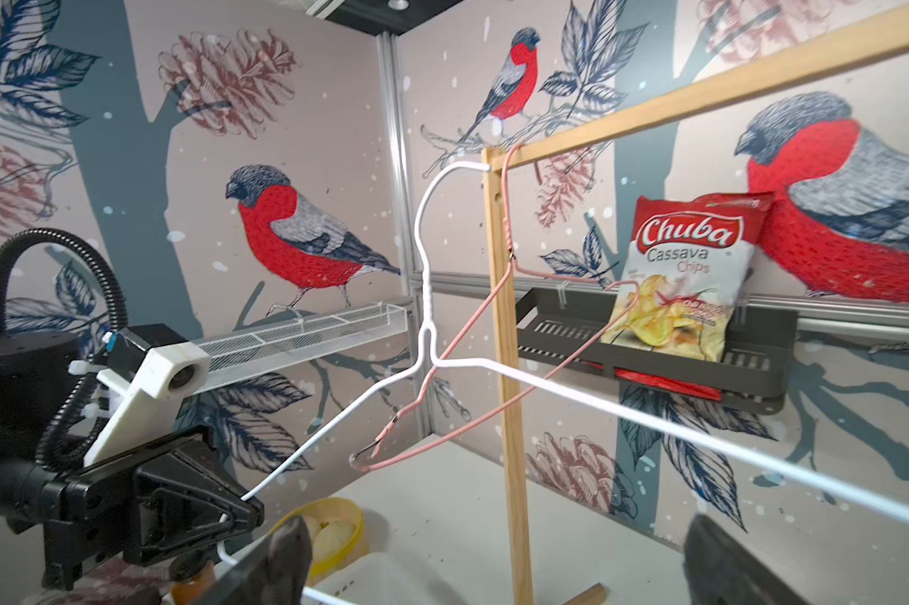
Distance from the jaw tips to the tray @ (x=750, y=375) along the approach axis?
Approx. 11.3 inches.

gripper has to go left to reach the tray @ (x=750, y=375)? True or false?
False.

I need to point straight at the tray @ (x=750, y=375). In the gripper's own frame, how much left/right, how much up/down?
11.1 inches right, then 5.9 inches down.

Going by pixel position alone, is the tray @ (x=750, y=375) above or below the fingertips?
Above.

